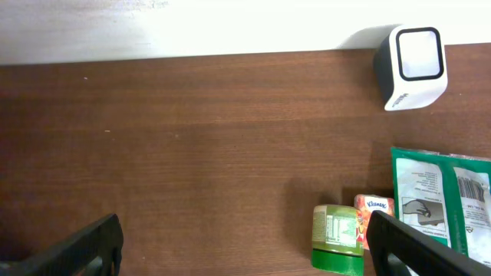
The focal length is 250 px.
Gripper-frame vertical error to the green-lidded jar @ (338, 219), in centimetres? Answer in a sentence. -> The up/down move of the end effector in its own frame that lines it up with the green-lidded jar @ (338, 219) is 16.8 cm down.
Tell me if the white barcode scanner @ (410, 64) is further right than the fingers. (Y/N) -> Y
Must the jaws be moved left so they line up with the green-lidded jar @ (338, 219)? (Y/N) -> N
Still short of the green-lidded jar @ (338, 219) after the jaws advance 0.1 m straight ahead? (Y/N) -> Y
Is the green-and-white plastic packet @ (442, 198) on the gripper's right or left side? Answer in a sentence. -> With the gripper as reference, the green-and-white plastic packet @ (442, 198) sits to the right.
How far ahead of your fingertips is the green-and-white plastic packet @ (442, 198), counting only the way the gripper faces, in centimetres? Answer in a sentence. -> The approach-axis offset between the TCP and the green-and-white plastic packet @ (442, 198) is 20.7 cm.
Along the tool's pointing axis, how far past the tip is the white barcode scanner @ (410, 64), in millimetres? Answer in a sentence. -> The axial distance from the jaws to the white barcode scanner @ (410, 64) is 341 mm.
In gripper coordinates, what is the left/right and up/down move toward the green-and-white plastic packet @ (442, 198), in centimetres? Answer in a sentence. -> To line the gripper up with the green-and-white plastic packet @ (442, 198) in its own frame, it should move 27.8 cm to the right and 15.8 cm down.
